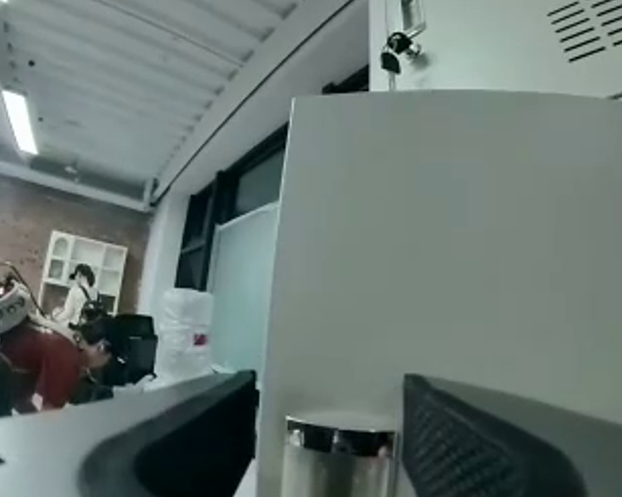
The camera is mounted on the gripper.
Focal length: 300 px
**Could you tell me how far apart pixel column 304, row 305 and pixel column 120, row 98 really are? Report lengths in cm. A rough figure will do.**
That's roughly 311 cm.

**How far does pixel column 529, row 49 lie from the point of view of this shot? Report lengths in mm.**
Estimated at 184 mm.

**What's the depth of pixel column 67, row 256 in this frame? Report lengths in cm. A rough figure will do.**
Roughly 342 cm.

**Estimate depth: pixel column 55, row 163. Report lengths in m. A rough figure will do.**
3.35 m, roughly.

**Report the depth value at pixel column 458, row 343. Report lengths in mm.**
The camera is 97 mm from pixel column 458, row 343.

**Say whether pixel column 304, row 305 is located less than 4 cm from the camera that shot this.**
no

